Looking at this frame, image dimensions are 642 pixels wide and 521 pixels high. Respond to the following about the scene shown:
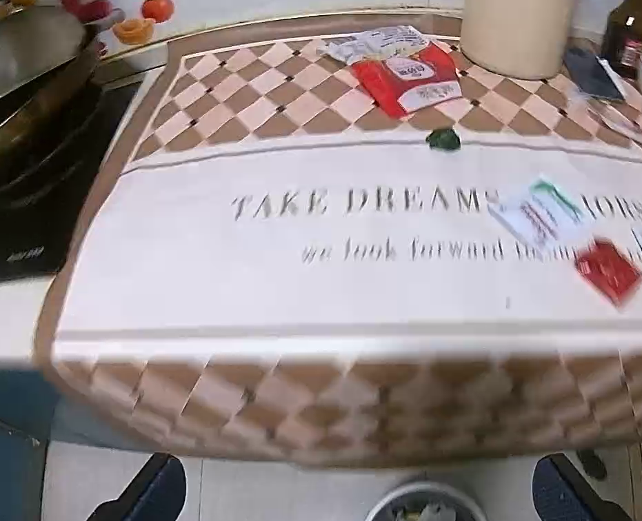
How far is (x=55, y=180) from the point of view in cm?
49.8

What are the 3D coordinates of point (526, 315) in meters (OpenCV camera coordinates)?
(0.160, 0.040, 0.302)

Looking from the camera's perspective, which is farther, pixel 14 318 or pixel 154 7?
pixel 154 7

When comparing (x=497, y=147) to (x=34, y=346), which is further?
(x=497, y=147)

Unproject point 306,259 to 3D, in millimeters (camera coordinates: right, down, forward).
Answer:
(-12, -1, 361)

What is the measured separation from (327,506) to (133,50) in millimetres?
1066

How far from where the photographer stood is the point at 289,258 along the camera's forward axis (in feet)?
1.196

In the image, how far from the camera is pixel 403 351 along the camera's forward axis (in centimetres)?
30.3

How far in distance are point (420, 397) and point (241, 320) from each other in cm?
16.7

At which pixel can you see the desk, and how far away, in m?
(283,292), 0.344 m

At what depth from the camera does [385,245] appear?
0.358 metres

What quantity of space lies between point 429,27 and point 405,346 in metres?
0.540

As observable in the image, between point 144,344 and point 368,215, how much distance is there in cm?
22.7

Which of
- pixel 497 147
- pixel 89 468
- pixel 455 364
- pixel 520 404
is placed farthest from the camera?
pixel 89 468

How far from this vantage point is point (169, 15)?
61.0 centimetres

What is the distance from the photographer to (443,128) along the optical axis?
42.7cm

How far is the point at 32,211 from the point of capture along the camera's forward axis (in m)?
0.482

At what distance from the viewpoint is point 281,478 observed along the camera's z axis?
941mm
